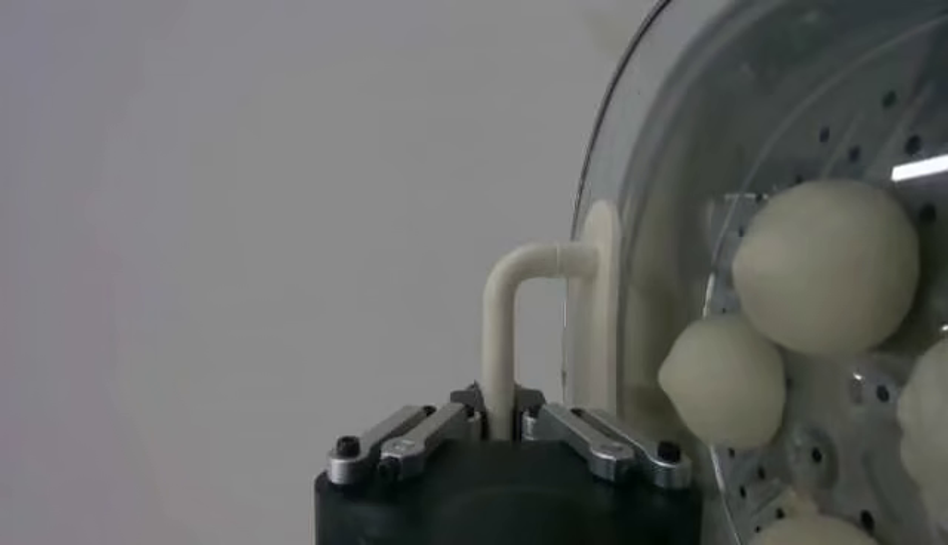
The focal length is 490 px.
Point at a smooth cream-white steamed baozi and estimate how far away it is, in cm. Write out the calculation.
Location: (825, 267)
Edge pixels: (825, 179), (825, 357)
Span in the image = 357 - 179 = 178 px
Real span ≈ 7.6 cm
Distance from the camera = focal length · real span / span in the image = 490 · 7.6 / 178 = 20.9 cm
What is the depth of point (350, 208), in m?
0.550
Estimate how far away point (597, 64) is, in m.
0.563
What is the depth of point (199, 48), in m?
0.546
